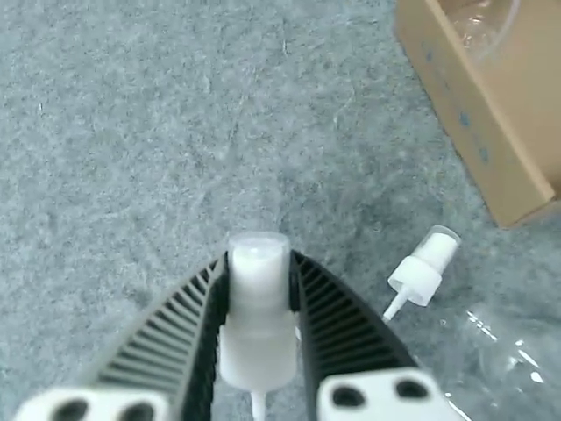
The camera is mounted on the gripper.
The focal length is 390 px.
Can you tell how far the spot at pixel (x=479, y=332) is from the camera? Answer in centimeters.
21

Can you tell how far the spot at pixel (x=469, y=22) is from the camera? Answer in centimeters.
27

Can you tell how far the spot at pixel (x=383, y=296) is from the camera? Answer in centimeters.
23

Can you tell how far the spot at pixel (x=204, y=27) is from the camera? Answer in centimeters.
30

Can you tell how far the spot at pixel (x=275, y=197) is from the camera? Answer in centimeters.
26

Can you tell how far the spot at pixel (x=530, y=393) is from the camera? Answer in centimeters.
20

